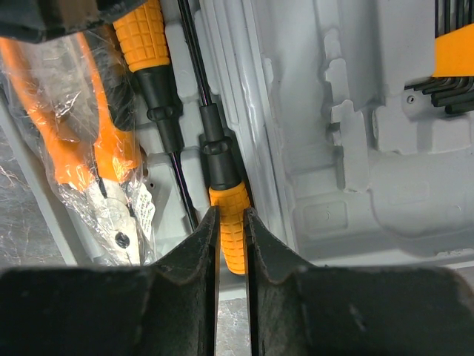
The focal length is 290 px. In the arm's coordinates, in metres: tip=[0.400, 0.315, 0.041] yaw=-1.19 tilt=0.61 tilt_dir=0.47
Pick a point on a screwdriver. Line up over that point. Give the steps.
Screwdriver: pixel (224, 201)
Going straight down, the gripper lands at: (231, 211)
Gap right in the image ≈ -0.003 m
Gap up in the image ≈ 0.006 m
Image right, in the arm's axes = (cos(yaw), sin(yaw)) = (cos(-1.19), sin(-1.19)) = (0.372, -0.928)
Image up, in the arm's axes = (-sin(yaw), cos(yaw)) = (0.928, 0.372)
Move = gap right × image right + gap up × image up = -0.003 × (0.372, -0.928) + 0.006 × (0.928, 0.372) = (0.004, 0.005) m
Target = tip + move = (0.400, 0.315) + (0.004, 0.005) = (0.404, 0.320) m
Length of the move = √(0.004² + 0.005²) = 0.006 m
Lined up already (within 0.02 m)? 0.006 < 0.02, so yes
